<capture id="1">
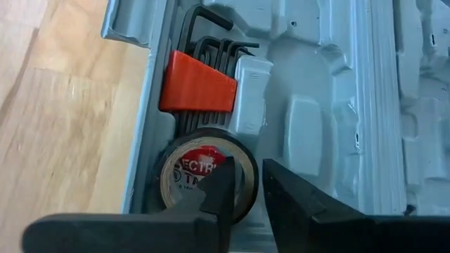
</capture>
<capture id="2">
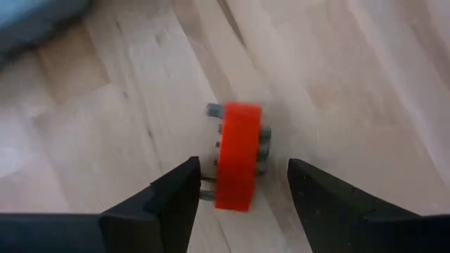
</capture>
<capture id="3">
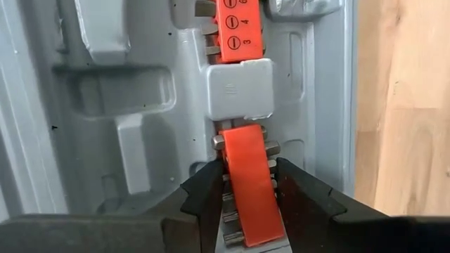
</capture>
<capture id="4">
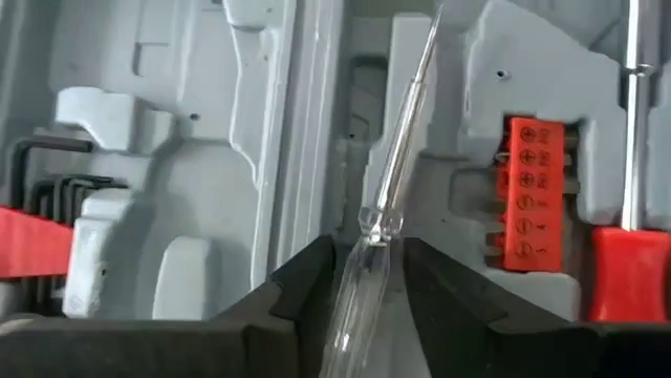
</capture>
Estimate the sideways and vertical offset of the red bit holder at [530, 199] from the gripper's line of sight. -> You point straight at the red bit holder at [530, 199] after moving 4.7 centimetres to the right and 1.9 centimetres up.
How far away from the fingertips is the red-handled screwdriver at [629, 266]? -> The gap between the jaw tips and the red-handled screwdriver at [629, 266] is about 7.3 centimetres.
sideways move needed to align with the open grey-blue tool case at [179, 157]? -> Measured sideways from the fingers, the position of the open grey-blue tool case at [179, 157] is 6.9 centimetres to the left.
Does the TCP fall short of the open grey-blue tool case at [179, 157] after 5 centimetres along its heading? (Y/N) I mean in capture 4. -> N
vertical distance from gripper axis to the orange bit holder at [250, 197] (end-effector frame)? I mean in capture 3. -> In the end effector frame, the vertical misalignment between the approach axis and the orange bit holder at [250, 197] is 0.2 centimetres down.
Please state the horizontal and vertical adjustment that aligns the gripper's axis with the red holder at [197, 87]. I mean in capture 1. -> The horizontal and vertical correction to target the red holder at [197, 87] is 2.3 centimetres to the left and 3.8 centimetres up.
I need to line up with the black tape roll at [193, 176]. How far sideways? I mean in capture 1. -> The left-right offset of the black tape roll at [193, 176] with respect to the end effector is 2.4 centimetres to the left.
